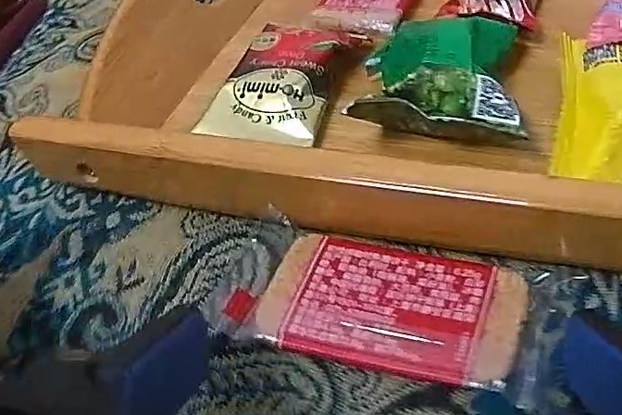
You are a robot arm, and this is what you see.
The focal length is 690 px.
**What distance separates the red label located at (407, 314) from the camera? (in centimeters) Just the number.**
16.8

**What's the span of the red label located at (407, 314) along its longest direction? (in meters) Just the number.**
0.048

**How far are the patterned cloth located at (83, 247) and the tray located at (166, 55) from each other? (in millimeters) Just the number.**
77

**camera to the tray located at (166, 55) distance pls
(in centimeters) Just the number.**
24.2

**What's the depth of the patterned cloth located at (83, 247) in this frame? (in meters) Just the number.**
0.206

